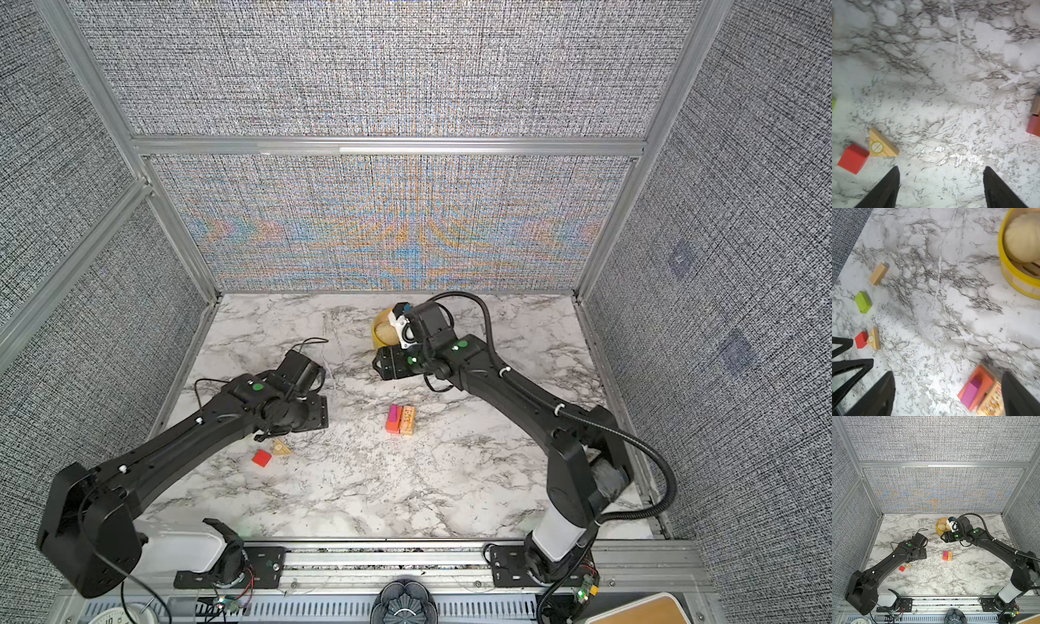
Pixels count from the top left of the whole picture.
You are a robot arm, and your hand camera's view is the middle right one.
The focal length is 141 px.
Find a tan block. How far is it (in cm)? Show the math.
Pixel: (879, 274)
Edge pixels: (872, 284), (884, 264)
Apparent size = √((884 − 872)² + (284 − 264)²) = 23 px
Physical size ≈ 6.5 cm
Distance from the camera = focal length × physical size / apparent size = 141 × 6.5 / 23 = 39.8 cm
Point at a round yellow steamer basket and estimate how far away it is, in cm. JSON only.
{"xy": [1036, 292], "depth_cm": 22.0}
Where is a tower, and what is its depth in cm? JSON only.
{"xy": [984, 391], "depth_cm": 22.0}
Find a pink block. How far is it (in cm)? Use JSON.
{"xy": [970, 391], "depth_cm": 21.2}
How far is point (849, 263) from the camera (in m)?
0.50
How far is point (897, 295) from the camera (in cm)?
37.7
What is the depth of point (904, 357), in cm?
32.5
